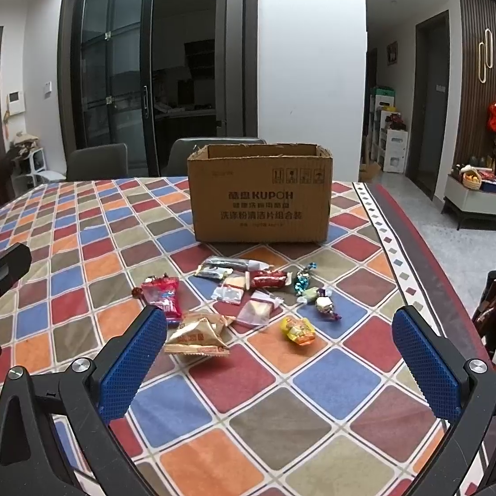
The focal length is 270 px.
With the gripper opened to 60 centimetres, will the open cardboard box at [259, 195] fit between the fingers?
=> yes
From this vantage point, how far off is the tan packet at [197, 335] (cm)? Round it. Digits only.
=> 26
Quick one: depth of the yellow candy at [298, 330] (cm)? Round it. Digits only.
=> 28
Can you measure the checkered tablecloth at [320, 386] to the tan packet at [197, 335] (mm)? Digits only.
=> 135
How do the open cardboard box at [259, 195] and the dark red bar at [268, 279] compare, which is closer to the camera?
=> dark red bar
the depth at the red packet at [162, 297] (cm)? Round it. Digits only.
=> 32
